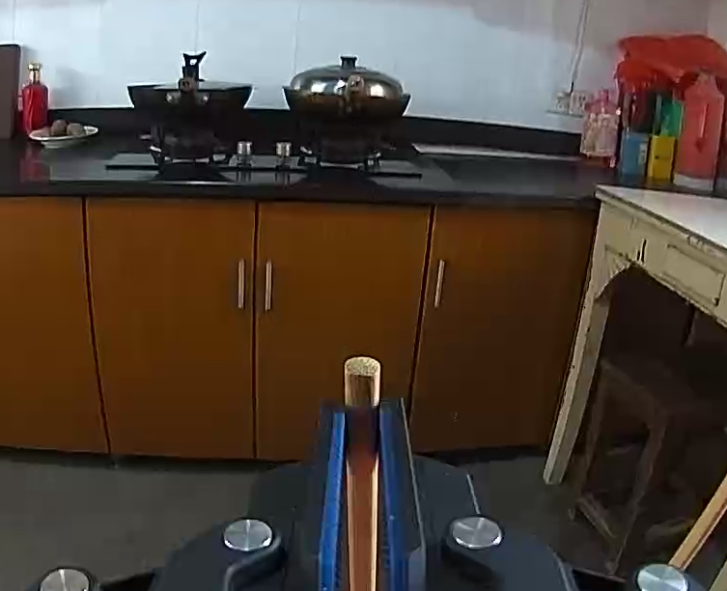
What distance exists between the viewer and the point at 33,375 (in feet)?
4.030

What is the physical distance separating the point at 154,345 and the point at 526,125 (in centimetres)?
125.9

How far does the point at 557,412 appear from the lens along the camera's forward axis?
1.488 m

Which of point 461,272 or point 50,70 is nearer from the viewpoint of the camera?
point 461,272

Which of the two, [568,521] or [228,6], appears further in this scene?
[228,6]

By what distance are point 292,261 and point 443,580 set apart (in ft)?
3.848

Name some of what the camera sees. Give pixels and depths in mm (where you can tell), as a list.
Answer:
- wooden chopstick (362, 569)
- black counter (157, 188): 1123 mm

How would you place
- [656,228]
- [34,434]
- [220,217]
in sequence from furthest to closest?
[34,434] → [220,217] → [656,228]

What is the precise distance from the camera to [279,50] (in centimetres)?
156.4

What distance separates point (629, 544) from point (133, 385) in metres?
1.163

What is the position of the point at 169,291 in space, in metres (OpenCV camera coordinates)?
(-0.407, -0.007, 1.209)

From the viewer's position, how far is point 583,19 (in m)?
1.655

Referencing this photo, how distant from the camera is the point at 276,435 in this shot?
1391mm

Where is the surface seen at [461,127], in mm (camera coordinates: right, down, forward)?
(292, -499, 1717)

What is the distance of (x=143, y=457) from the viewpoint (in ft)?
4.588

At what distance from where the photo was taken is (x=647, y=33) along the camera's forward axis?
1.696 metres

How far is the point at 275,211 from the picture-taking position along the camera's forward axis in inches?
46.55

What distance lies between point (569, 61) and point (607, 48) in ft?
0.513
